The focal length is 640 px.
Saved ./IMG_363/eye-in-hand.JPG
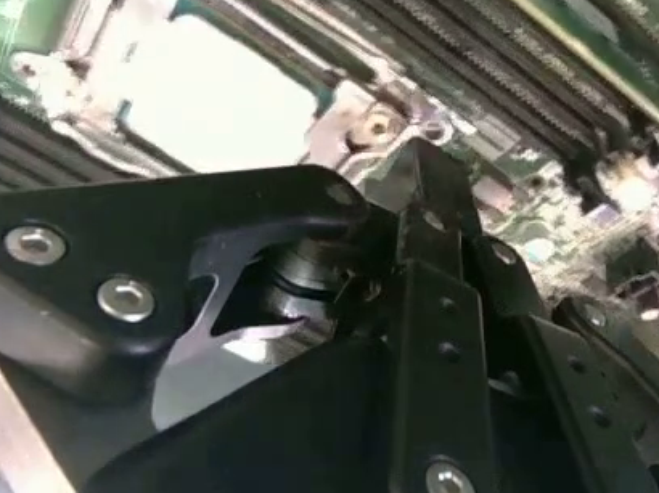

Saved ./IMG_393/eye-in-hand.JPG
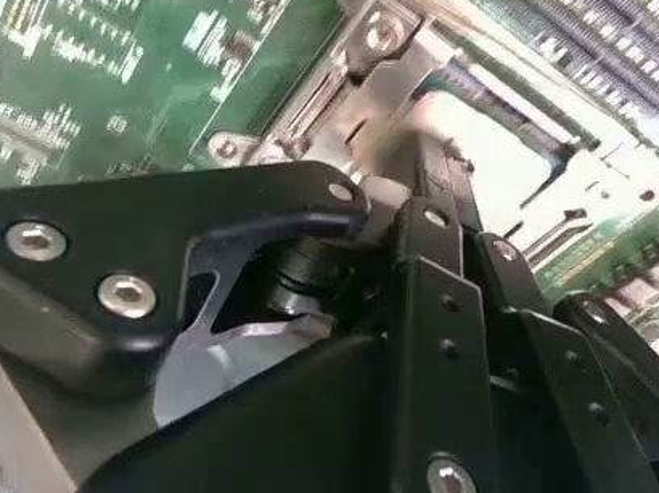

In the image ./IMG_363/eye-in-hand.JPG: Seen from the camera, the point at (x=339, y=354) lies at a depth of 8.6 cm.
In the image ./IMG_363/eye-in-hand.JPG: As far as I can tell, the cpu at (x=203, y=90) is 16.0 cm from the camera.
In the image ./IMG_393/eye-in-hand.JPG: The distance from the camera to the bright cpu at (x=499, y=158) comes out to 15.0 cm.
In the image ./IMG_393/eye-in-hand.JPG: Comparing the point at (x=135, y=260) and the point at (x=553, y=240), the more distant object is the point at (x=553, y=240).
